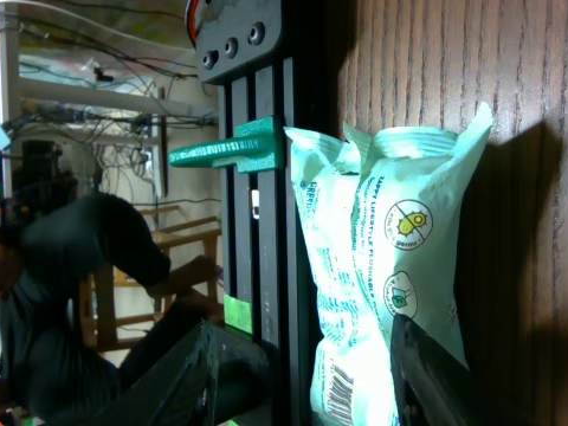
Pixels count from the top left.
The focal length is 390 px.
How far does the spot at pixel (x=398, y=88) lie from the point of view of this shot? Give it in m. Just the number. 0.140
Can you measure the spot at pixel (x=549, y=302) to the spot at pixel (x=296, y=129)? Give it in m. Just the number. 0.099
is the spot at pixel (x=421, y=149) behind the spot at pixel (x=296, y=129) depth-wise no
Along the viewing direction, how far away is the spot at pixel (x=515, y=271)? Give it in m. Just the number. 0.112
How far away does the spot at pixel (x=486, y=381) sit from the point where this was shot? Give it in m. Just the number. 0.120
Estimate the distance between the camera and the spot at pixel (x=555, y=215). Give it in m. Just the number. 0.103
